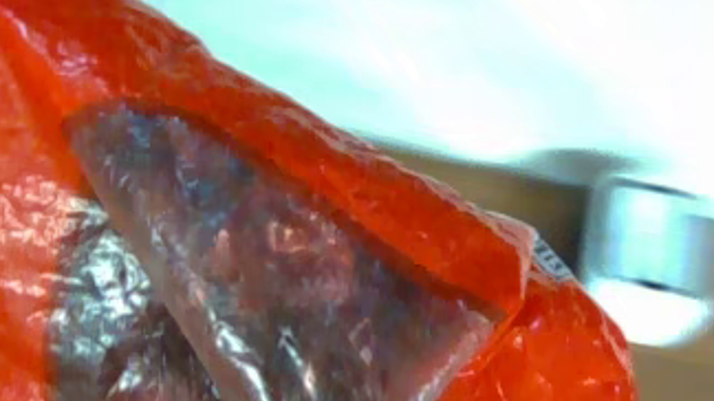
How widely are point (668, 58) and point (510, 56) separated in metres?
0.11

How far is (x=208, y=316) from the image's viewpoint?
0.08 m

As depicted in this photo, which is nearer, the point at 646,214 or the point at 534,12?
the point at 534,12

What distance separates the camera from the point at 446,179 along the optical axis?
0.64 meters

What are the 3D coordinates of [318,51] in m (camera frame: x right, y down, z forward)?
(-0.030, -0.112, 0.540)

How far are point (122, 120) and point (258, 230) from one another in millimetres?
25

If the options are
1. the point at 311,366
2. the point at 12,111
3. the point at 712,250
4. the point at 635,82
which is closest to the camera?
the point at 311,366

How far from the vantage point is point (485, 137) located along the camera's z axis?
624 mm

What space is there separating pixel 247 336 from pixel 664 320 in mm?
565

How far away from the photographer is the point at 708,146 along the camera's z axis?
23.86 inches

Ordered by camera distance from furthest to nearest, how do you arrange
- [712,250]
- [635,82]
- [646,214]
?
[712,250] → [646,214] → [635,82]

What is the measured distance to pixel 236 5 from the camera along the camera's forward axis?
0.50 meters

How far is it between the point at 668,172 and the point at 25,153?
2.104ft

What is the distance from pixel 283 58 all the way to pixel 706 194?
42.5cm

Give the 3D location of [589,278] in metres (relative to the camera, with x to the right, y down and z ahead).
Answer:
(0.184, 0.062, 0.569)

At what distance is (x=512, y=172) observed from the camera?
2.189 ft

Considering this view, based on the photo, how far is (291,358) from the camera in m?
0.08

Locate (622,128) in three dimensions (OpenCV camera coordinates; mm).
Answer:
(220, -59, 597)

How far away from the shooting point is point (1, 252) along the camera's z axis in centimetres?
10.2

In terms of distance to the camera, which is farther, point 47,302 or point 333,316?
point 47,302

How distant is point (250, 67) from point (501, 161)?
0.25 meters

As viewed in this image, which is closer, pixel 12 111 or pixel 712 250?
pixel 12 111

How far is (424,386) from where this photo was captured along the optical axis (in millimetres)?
81
